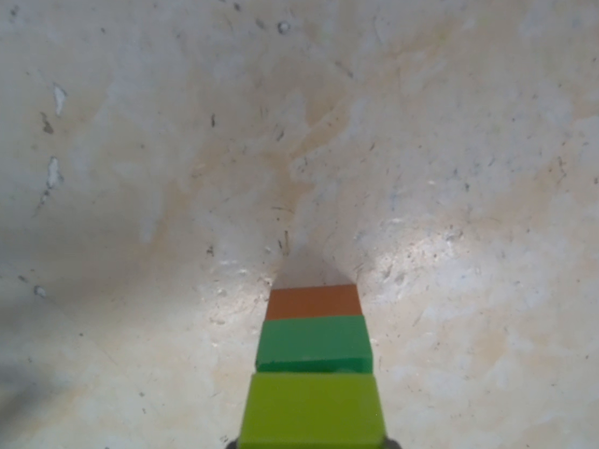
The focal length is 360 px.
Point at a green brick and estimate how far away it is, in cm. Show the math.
Pixel: (324, 344)
Opposite edges: (259, 343), (370, 344)
Size in pixels = sqrt((370 - 259)**2 + (344 - 343)**2) = 111 px
Actual size ~ 3.0 cm
Depth = focal length * actual size / size in pixels = 360 * 3.0 / 111 = 9.7 cm
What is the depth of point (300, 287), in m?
0.13
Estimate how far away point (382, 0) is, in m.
0.10
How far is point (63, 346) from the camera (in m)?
0.14
